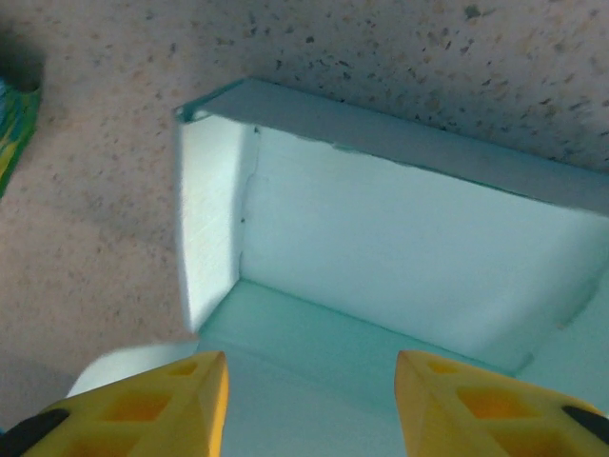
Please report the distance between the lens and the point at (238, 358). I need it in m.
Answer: 0.160 meters.
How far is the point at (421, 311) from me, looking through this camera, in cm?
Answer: 17.1 centimeters.
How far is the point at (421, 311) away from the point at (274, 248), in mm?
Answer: 74 millimeters.
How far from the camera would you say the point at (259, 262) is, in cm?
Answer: 18.4 centimeters.
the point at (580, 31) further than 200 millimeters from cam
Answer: No.
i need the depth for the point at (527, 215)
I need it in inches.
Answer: 5.2 inches.
